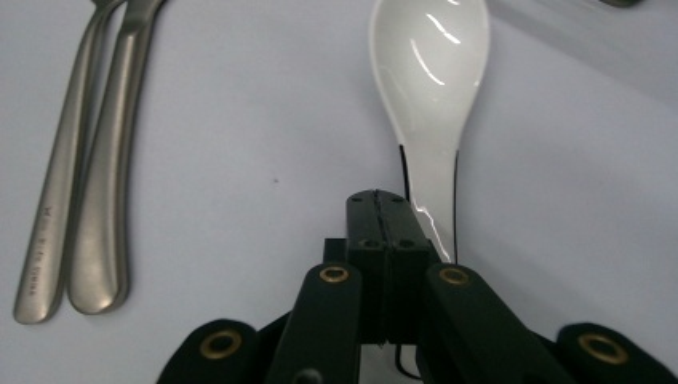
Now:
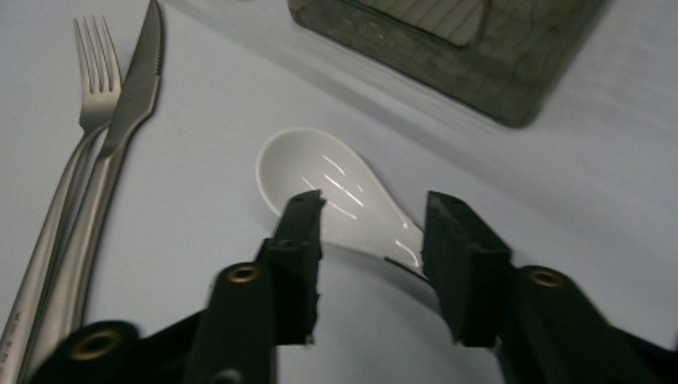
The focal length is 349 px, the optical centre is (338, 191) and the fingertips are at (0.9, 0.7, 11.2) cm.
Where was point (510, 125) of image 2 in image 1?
[618, 4]
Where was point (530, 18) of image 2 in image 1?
out of view
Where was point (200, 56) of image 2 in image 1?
out of view
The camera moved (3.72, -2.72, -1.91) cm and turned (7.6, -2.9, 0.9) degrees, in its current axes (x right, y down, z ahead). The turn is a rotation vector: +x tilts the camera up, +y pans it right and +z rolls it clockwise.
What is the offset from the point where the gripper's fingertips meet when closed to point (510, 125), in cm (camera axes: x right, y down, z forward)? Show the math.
Same point in image 1: (618, 4)
Lens distortion: small
With the camera's turn undone = (618, 4) rotated by (-7.6, 2.9, -0.9) degrees = (627, 49)
Disparity in x = 627 - 510 = 117 px
Pixels from centre = 627 - 338 = 289 px
Depth = (focal length * move right - pixels from centre * move ahead) / disparity = (349 * 3.72 - 289 * (-1.91)) / 117 = (1298.28 - (-551.99)) / 117 = 1850.27 / 117 = 15.8 cm
Right of the camera = (x - centre x) * depth / focal length = (510 - 338) * 15.8 / 349 = 7.8 cm
Down from the camera = (y - centre y) * depth / focal length = (125 - 191) * 15.8 / 349 = -3.0 cm
Offset = (right, down, depth) - fingertips = (7.8, -3.0, 15.8) - (0.9, 0.7, 11.2) = (6.9, -3.7, 4.6) cm
Between the fingers? no
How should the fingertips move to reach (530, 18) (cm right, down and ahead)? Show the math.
Same point in image 1: out of view, so can't triangulate
Estimated depth ~ 11.9 cm
Right of the camera = (x - centre x) * depth / focal length = (530 - 338) * 11.9 / 349 = 6.5 cm
Down from the camera = (y - centre y) * depth / focal length = (18 - 191) * 11.9 / 349 = -5.9 cm
Offset = (right, down, depth) - fingertips = (6.5, -5.9, 11.9) - (0.9, 0.7, 11.2) = (5.6, -6.6, 0.7) cm
Between the fingers? no
